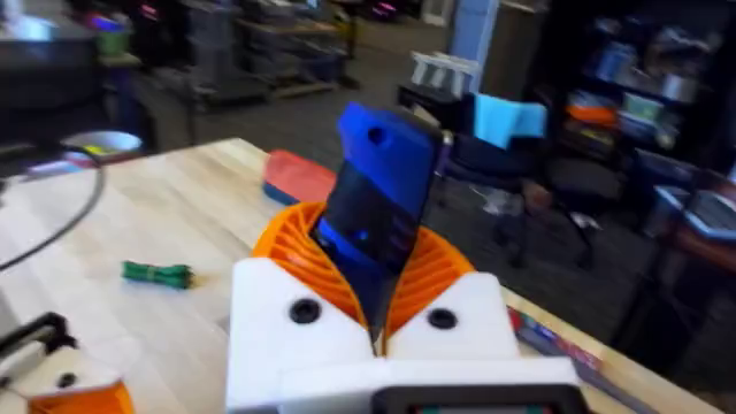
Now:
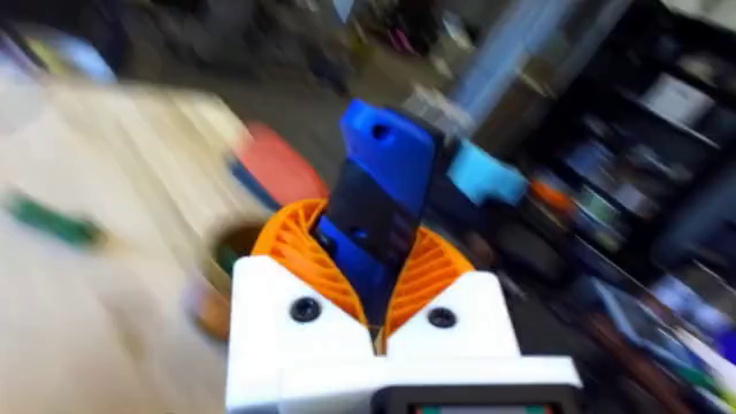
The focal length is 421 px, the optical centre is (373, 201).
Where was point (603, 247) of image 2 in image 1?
[661, 148]
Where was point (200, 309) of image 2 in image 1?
hidden
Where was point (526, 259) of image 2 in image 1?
[583, 186]
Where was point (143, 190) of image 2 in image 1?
[209, 231]
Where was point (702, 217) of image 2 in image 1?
out of view
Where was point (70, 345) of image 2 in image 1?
[195, 349]
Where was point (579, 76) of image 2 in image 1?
out of view
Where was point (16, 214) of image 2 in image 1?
[130, 275]
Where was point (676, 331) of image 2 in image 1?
out of view
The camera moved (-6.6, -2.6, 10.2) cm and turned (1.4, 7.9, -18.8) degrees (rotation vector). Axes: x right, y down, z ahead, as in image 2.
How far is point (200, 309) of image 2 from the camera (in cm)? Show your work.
Match in image 1: hidden, so can't triangulate
Depth by eye ≈ 43.2 cm
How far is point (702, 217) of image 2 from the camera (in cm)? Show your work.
Match in image 1: out of view, so can't triangulate
Depth by eye ≈ 285.2 cm
